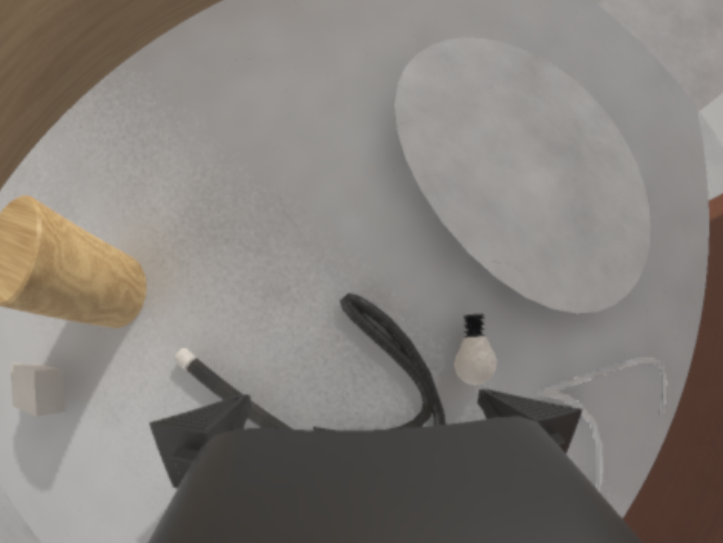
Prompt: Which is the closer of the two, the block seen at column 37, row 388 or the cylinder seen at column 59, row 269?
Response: The cylinder.

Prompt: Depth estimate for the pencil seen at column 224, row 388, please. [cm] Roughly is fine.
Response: 14 centimetres or so.

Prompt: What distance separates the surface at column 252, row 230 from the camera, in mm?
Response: Its depth is about 169 millimetres.

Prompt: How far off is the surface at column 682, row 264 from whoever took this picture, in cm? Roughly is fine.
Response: The depth is 21 centimetres.

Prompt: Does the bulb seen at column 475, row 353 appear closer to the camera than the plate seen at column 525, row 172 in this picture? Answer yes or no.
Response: Yes.

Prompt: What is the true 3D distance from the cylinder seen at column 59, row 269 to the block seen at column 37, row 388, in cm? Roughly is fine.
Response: Just about 10 centimetres.

